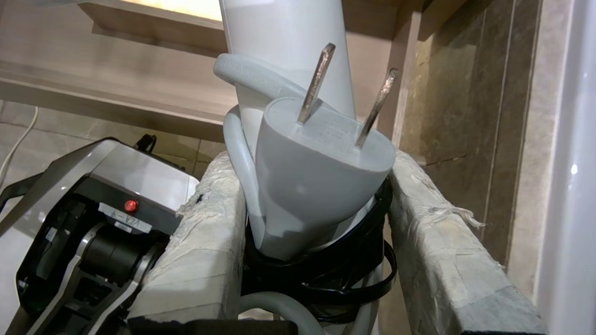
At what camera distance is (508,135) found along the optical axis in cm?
53.3

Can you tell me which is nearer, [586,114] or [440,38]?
[586,114]

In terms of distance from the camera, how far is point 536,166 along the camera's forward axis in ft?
1.622

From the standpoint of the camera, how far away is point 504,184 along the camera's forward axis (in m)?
0.519

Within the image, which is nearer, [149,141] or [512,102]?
[512,102]

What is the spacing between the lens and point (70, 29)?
77.1 centimetres

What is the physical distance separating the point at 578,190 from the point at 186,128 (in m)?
0.639

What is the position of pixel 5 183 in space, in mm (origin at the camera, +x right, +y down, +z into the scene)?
(-848, 46, 961)

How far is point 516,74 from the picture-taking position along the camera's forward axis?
1.788 ft

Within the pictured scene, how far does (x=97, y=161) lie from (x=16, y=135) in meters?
0.434

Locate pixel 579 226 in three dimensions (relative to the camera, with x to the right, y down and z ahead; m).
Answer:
(0.379, 0.080, 0.470)

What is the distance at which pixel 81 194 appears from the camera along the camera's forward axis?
2.498 ft

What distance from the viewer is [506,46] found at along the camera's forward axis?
0.590 m

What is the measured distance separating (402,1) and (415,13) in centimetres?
10.8

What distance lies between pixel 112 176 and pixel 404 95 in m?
0.659

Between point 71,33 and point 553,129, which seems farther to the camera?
point 71,33

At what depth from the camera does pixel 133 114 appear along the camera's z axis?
0.642 meters
